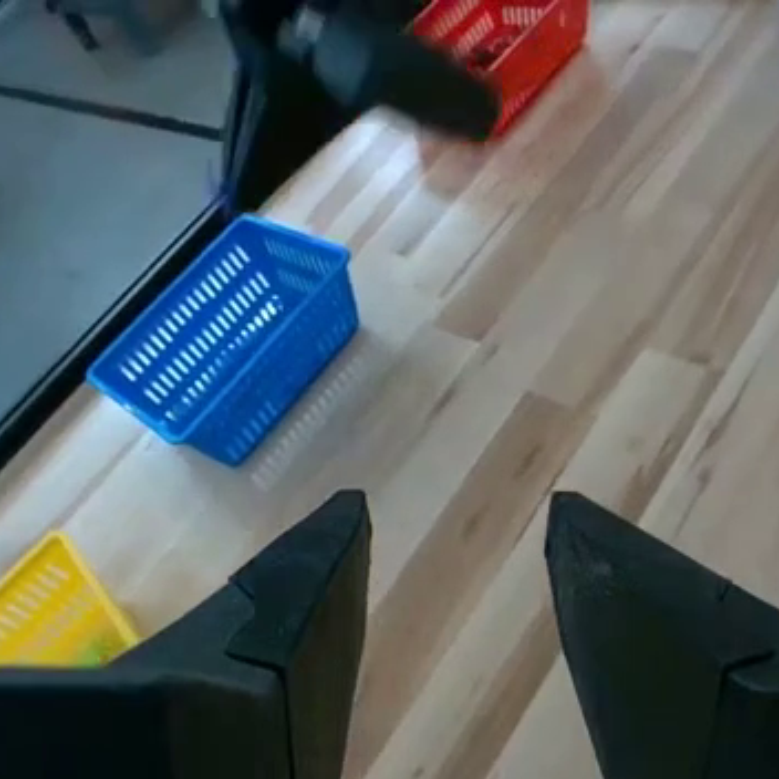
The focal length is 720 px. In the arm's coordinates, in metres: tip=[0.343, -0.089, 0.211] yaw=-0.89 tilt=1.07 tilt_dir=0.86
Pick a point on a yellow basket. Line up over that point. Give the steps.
Yellow basket: pixel (45, 620)
Spot straight below the gripper: below the picture
Error right in the picture ≈ -0.281 m
Error up in the picture ≈ 0.101 m
Picture right, in the arm's axes = (cos(yaw), sin(yaw)) = (cos(-0.89), sin(-0.89)) = (0.629, -0.777)
Picture up, in the arm's axes = (-sin(yaw), cos(yaw)) = (0.777, 0.629)
Move = error right · picture right + error up · picture up = -0.281 · (0.629, -0.777) + 0.101 · (0.777, 0.629) = (-0.098, 0.282) m
Target = tip + move = (0.343, -0.089) + (-0.098, 0.282) = (0.245, 0.193) m
Length of the move = √((-0.098)² + 0.282²) = 0.299 m
Lined up before the move (within 0.02 m)? 0.299 ≥ 0.02, so no
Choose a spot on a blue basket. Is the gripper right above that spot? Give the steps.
Blue basket: pixel (235, 339)
Spot straight below the gripper: below the picture
Error right in the picture ≈ -0.205 m
Error up in the picture ≈ 0.304 m
Picture right, in the arm's axes = (cos(yaw), sin(yaw)) = (cos(-0.89), sin(-0.89)) = (0.629, -0.777)
Picture up, in the arm's axes = (-sin(yaw), cos(yaw)) = (0.777, 0.629)
Move = error right · picture right + error up · picture up = -0.205 · (0.629, -0.777) + 0.304 · (0.777, 0.629) = (0.107, 0.351) m
Target = tip + move = (0.343, -0.089) + (0.107, 0.351) = (0.450, 0.262) m
Length of the move = √(0.107² + 0.351²) = 0.367 m
Lined up (within 0.02 m)? 0.367 ≥ 0.02, so no
